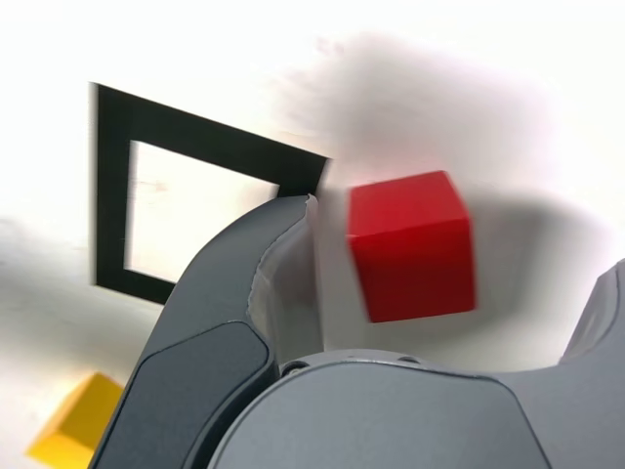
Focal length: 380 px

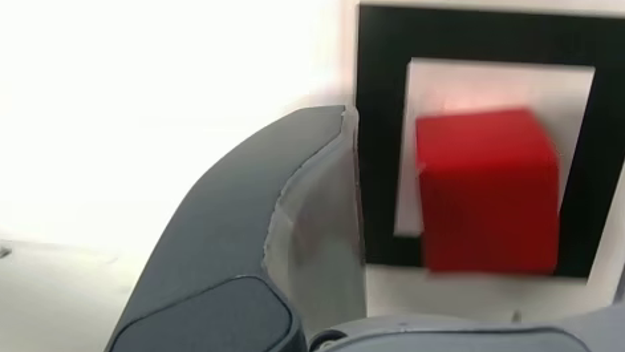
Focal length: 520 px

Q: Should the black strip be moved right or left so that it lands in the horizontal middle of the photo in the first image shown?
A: right
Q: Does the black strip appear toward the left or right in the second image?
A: right
